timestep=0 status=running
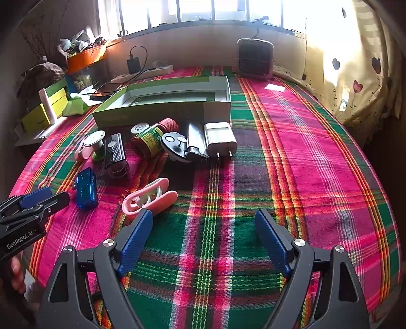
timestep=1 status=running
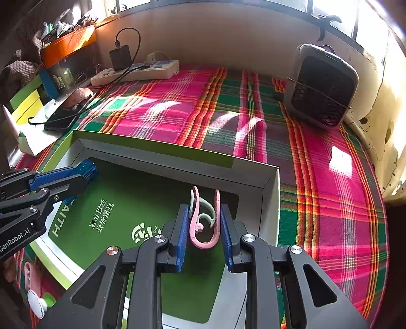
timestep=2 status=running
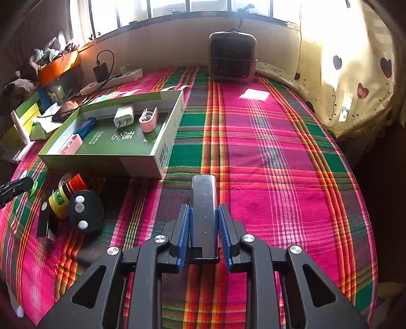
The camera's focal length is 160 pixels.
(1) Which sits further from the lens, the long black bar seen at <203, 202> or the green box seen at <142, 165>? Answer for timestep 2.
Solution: green box
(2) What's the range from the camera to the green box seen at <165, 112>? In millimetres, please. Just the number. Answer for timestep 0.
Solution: 212
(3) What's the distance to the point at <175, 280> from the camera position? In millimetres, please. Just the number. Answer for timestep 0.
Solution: 91
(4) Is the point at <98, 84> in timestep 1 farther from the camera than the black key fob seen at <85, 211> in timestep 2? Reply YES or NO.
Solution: YES.
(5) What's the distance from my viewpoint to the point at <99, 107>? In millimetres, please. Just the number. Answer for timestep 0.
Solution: 235
